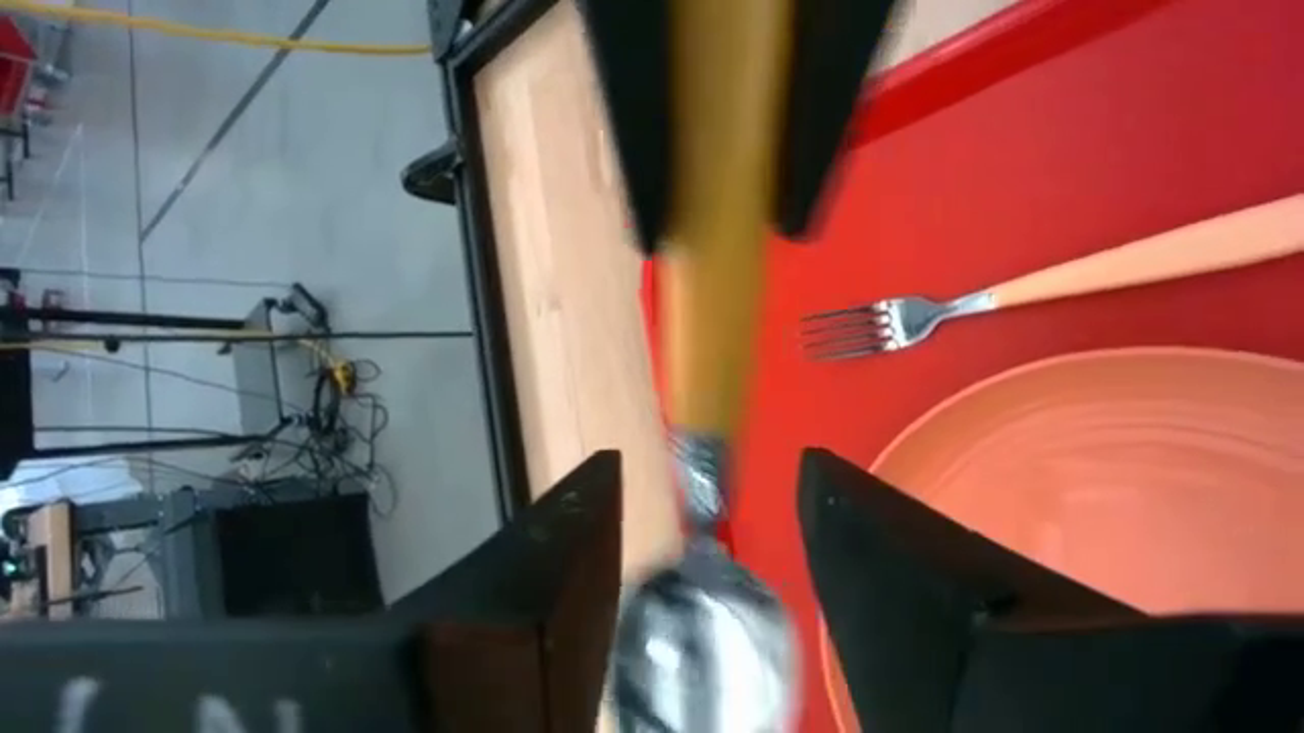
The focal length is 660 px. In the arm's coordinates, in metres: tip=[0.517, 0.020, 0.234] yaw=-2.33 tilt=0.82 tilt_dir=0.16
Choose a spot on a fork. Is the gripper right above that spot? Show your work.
Fork: at (958, 304)
Where the gripper would land: (718, 488)
Offset right in the picture ≈ -0.020 m, after correcting for the viewing angle (in raw pixels, the point is right of the landing spot)
Offset up in the picture ≈ 0.068 m
Picture right, in the arm's axes = (cos(yaw), sin(yaw)) = (cos(-2.33), sin(-2.33)) = (-0.688, -0.725)
Picture up, in the arm's axes = (-sin(yaw), cos(yaw)) = (0.725, -0.688)
Move = offset right × picture right + offset up × picture up = -0.020 × (-0.688, -0.725) + 0.068 × (0.725, -0.688) = (0.063, -0.032) m
New position = tip + move = (0.517, 0.020) + (0.063, -0.032) = (0.580, -0.012) m
Length of the move = √(0.063² + (-0.032)²) = 0.071 m
Lined up (within 0.02 m)? 0.071 ≥ 0.02, so no
